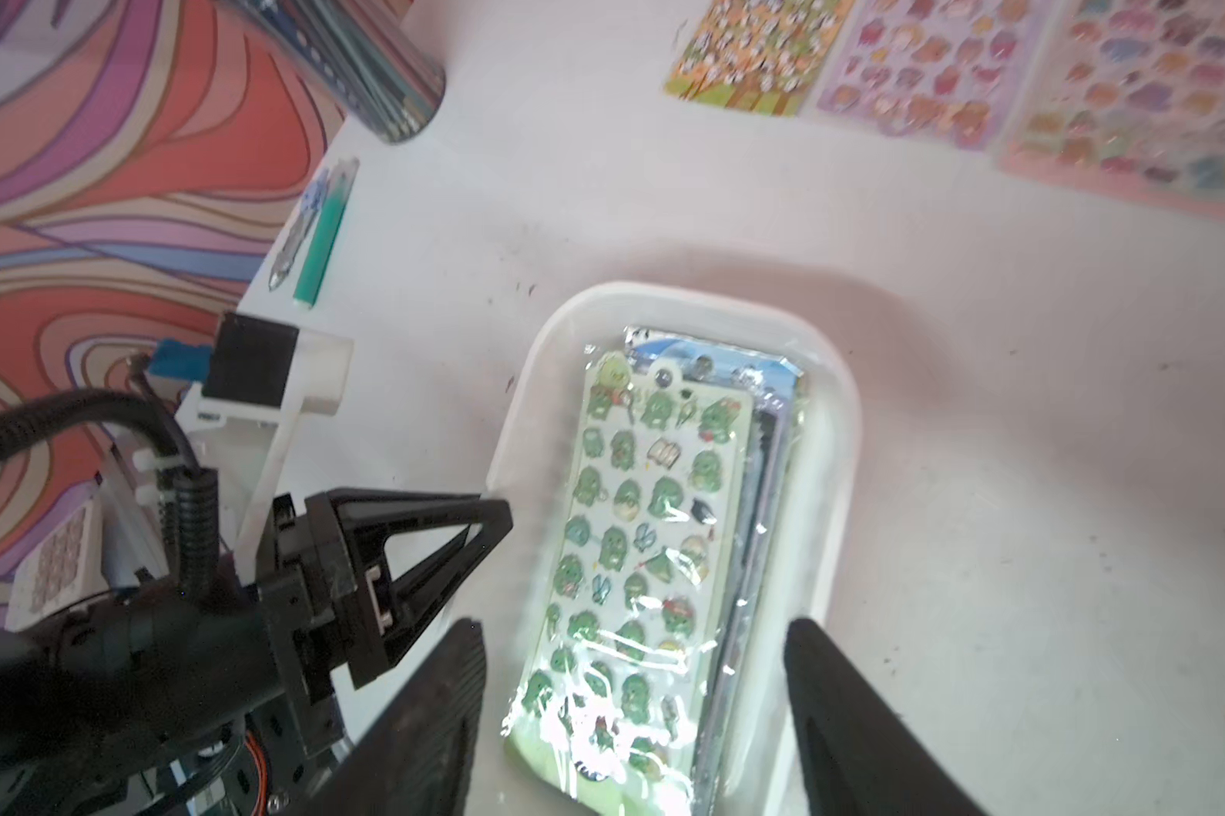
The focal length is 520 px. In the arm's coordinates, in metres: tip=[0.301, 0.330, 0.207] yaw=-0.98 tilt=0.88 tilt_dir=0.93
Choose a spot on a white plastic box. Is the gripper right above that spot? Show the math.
White plastic box: pixel (504, 596)
Spot straight below the gripper: (769, 594)
Offset right in the picture ≈ -0.138 m
Offset up in the picture ≈ -0.005 m
Picture right, in the arm's axes = (cos(yaw), sin(yaw)) = (cos(-0.98), sin(-0.98)) = (0.557, -0.830)
Picture up, in the arm's axes = (-sin(yaw), cos(yaw)) = (0.830, 0.557)
Move = offset right × picture right + offset up × picture up = -0.138 × (0.557, -0.830) + (-0.005) × (0.830, 0.557) = (-0.081, 0.112) m
Target = tip + move = (0.301, 0.330) + (-0.081, 0.112) = (0.220, 0.442) m
Length of the move = √((-0.081)² + 0.112²) = 0.138 m
Lined up (within 0.02 m)? 0.138 ≥ 0.02, so no
